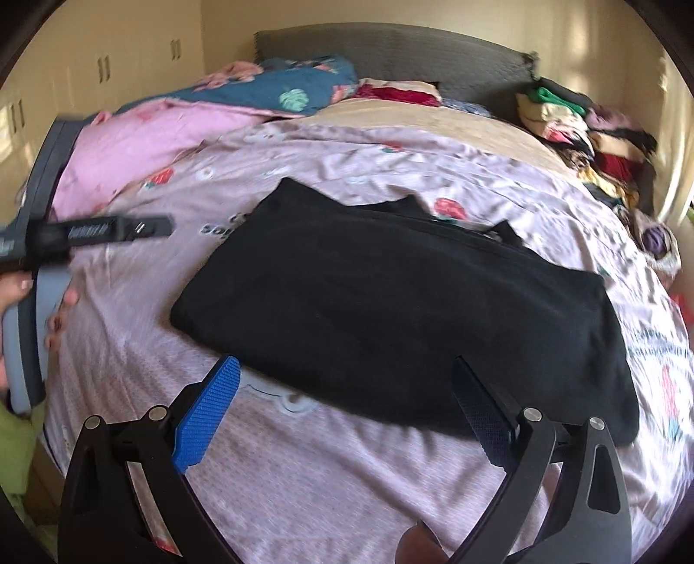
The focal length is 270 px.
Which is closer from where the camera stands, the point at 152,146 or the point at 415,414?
the point at 415,414

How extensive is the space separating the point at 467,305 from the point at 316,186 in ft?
0.880

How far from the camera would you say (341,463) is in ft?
0.439

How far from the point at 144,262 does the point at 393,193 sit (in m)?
0.350

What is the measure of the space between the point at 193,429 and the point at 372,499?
115 millimetres

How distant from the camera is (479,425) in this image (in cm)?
7.6

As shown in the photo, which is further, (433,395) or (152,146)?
(152,146)

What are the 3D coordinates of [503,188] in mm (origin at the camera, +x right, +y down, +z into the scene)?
(304, -185, 421)

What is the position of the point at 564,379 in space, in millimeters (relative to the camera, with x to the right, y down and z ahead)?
(184, 80, 155)

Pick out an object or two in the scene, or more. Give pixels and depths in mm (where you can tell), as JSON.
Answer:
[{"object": "lilac strawberry-print sheet", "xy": [304, 469], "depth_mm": 131}, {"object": "grey headboard", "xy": [391, 52]}, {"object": "black garment", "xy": [404, 313], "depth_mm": 194}]

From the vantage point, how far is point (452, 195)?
370 mm

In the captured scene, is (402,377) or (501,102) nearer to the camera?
(402,377)

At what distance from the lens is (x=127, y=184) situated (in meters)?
0.458

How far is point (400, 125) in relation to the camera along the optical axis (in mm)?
758

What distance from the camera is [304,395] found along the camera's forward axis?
168mm

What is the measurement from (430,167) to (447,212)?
163 millimetres

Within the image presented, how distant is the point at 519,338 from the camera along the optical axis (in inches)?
6.97

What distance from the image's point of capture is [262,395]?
16.5cm
